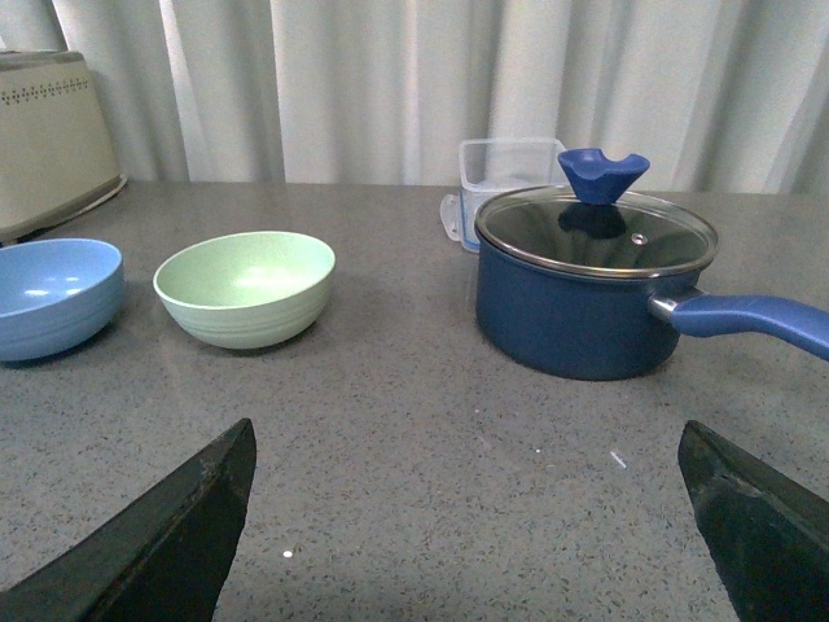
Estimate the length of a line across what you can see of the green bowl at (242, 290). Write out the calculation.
Actual size ≈ 12.5 cm
Opposite edges: (156, 289), (329, 289)
Size in pixels = 329 − 156 = 173 px
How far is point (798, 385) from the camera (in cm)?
35.9
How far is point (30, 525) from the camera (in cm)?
26.4
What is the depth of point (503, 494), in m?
0.280
